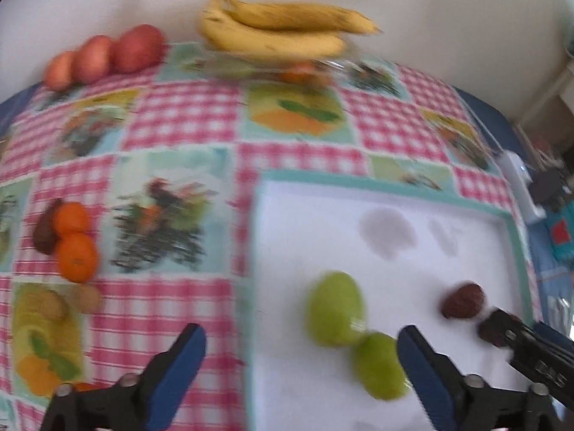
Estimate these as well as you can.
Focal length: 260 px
Operator: the smooth green pear-shaped fruit at column 335, row 309, width
Robot: Approximately 3.7 centimetres.
Operator: What's the range from the camera to the smooth green pear-shaped fruit at column 335, row 309?
Robot: Approximately 15.2 centimetres.
Operator: Estimate depth: the dark fruit at column 465, row 301.
Robot: Approximately 18.2 centimetres.
